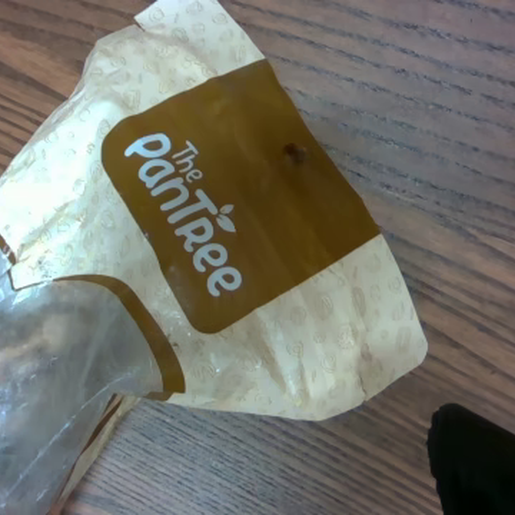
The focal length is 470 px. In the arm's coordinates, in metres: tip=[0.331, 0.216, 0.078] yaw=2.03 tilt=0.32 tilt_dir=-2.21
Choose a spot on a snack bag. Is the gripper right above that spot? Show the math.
Snack bag: at (165, 271)
Spot straight below the gripper: (225, 365)
Offset right in the image ~ -0.017 m
Offset up in the image ~ 0.026 m
Image right, in the arm's axes = (cos(yaw), sin(yaw)) = (cos(2.03), sin(2.03)) = (-0.443, 0.896)
Image up, in the arm's axes = (-sin(yaw), cos(yaw)) = (-0.896, -0.443)
Move = offset right * image right + offset up * image up = -0.017 * (-0.443, 0.896) + 0.026 * (-0.896, -0.443) = (-0.016, -0.027) m
New position = tip + move = (0.331, 0.216) + (-0.016, -0.027) = (0.315, 0.189) m
Distance to move = sqrt((-0.016)**2 + (-0.027)**2) = 0.031 m
Lined up (within 0.02 m)? 0.031 >= 0.02, so no
